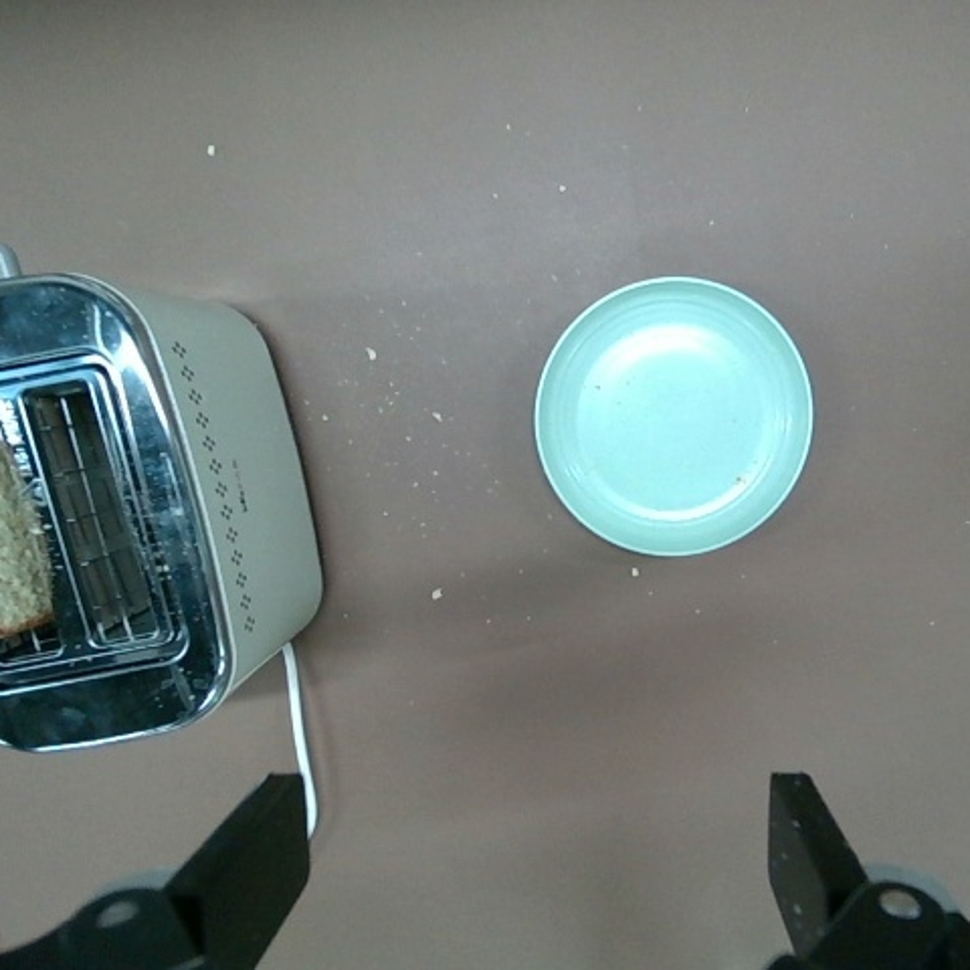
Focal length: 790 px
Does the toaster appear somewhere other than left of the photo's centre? no
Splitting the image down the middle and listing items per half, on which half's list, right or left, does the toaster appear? left
